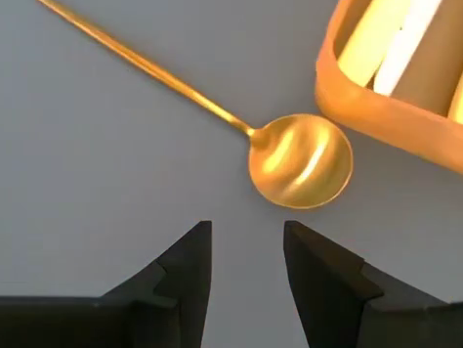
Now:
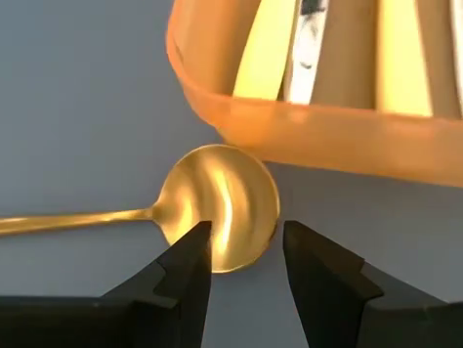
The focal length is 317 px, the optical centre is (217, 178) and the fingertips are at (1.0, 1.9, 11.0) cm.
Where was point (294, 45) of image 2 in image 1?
[394, 38]
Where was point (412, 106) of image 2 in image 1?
out of view
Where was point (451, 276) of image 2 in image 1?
[457, 255]
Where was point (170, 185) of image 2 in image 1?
[278, 124]
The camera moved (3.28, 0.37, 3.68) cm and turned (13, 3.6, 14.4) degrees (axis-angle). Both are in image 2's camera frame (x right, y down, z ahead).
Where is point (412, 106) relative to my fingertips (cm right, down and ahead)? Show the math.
Match in image 1: out of view, so can't triangulate
Estimated depth ≈ 14.1 cm
Right of the camera = (x − centre x) × depth / focal length = (412 − 217) × 14.1 / 317 = 8.7 cm
Down from the camera = (y − centre y) × depth / focal length = (106 − 178) × 14.1 / 317 = -3.2 cm
Offset = (right, down, depth) − fingertips = (8.7, -3.2, 14.1) − (1.0, 1.9, 11.0) = (7.7, -5.1, 3.1) cm
Between the fingers? no
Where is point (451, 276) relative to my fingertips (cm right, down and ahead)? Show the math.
Match in image 1: (457, 255)
Lens distortion: small, but the point shifts too little to triangulate reliably
Estimated depth ≈ 13.7 cm
Right of the camera = (x − centre x) × depth / focal length = (451 − 217) × 13.7 / 317 = 10.1 cm
Down from the camera = (y − centre y) × depth / focal length = (276 − 178) × 13.7 / 317 = 4.2 cm
Offset = (right, down, depth) − fingertips = (10.1, 4.2, 13.7) − (1.0, 1.9, 11.0) = (9.1, 2.3, 2.7) cm
Between the fingers? no
